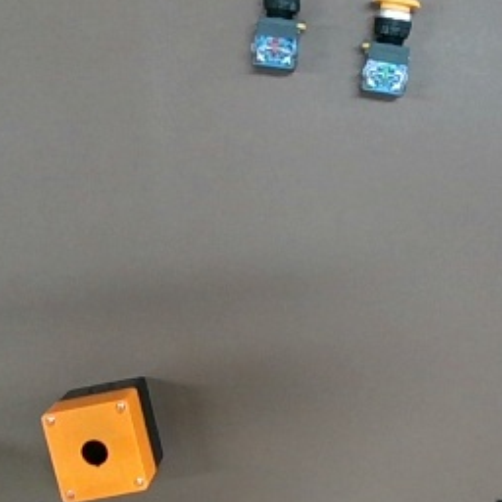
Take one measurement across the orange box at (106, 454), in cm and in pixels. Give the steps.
True size ≈ 8.9 cm
Edge pixels: (91, 388), (115, 495)
Apparent size = √((115 - 91)² + (495 - 388)²) = 110 px
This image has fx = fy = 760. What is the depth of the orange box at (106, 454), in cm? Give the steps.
Distance from the camera = focal length · true size / apparent size = 760 · 8.9 / 110 = 61.5 cm
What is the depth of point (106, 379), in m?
0.662
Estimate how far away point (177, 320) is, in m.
0.655
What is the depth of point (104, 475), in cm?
60.8
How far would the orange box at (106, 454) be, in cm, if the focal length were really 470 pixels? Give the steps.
Distance from the camera = focal length · true size / apparent size = 470 · 8.9 / 110 = 38.0 cm
